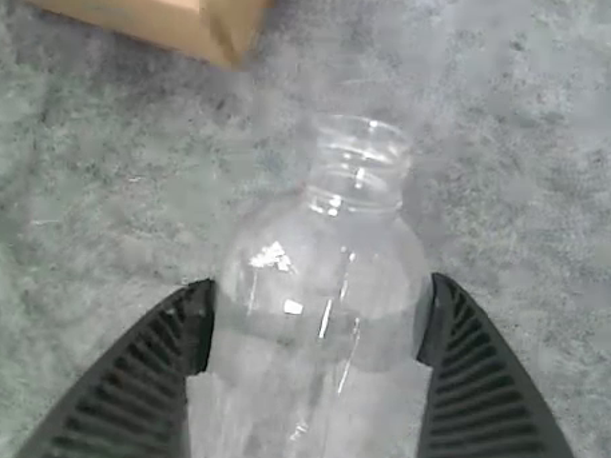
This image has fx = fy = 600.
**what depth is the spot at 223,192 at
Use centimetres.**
21.2 cm

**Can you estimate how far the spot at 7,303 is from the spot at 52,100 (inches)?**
2.9 in

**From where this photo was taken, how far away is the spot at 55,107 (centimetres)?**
21.9 cm

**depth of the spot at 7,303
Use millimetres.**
213 mm

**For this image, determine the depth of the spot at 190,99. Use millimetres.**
216 mm

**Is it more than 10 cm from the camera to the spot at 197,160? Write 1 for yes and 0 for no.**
1

